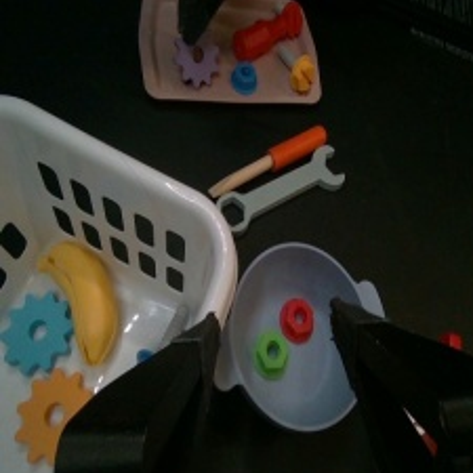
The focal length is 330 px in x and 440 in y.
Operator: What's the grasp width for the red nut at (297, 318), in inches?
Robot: 1.2in
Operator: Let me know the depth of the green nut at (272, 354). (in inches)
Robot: 11.9in
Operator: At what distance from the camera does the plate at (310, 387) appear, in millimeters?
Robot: 302mm
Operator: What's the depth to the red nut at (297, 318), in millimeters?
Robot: 316mm
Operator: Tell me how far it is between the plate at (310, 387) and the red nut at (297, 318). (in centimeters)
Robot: 5.0cm
